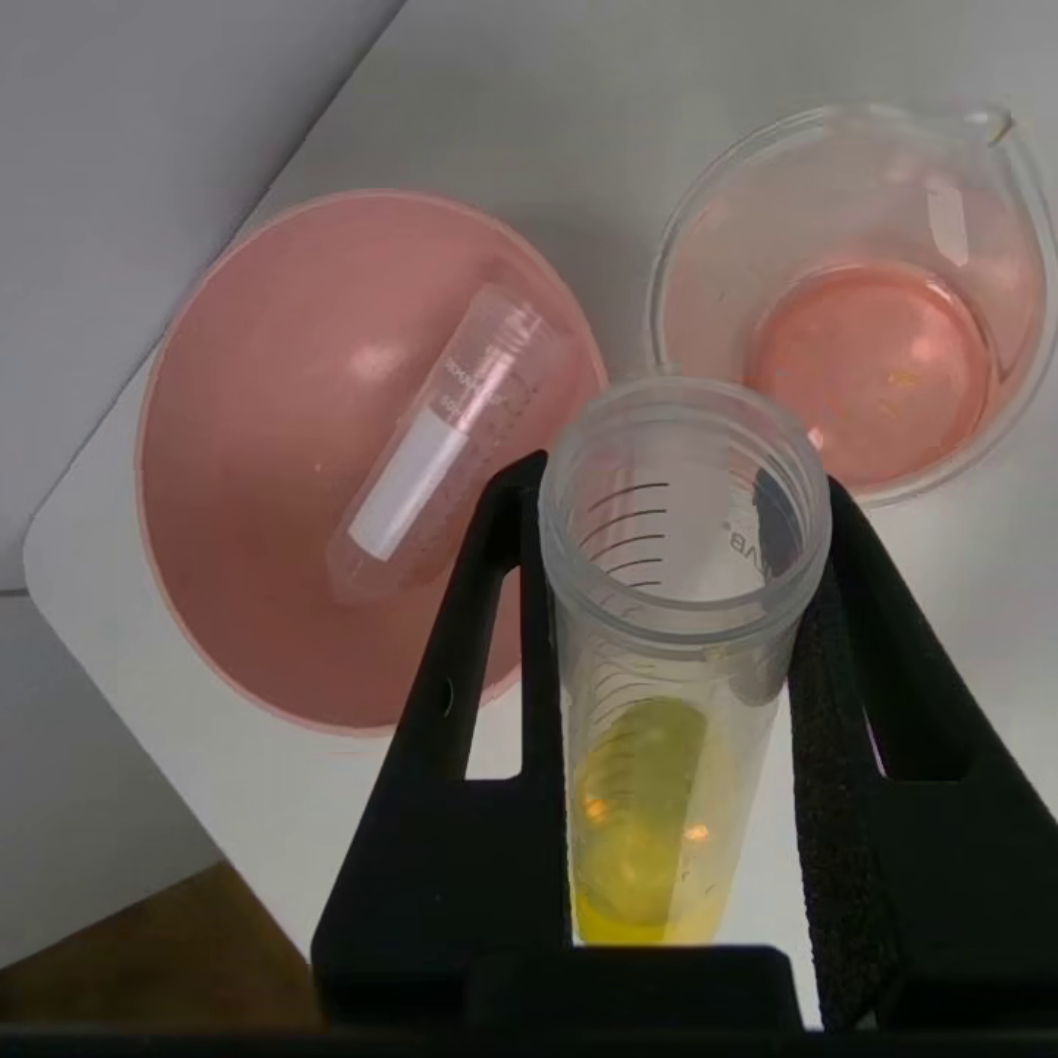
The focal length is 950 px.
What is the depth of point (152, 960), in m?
1.340
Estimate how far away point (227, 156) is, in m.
0.337
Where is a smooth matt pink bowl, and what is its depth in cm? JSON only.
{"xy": [324, 313], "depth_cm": 30.1}
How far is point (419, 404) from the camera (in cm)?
27.9
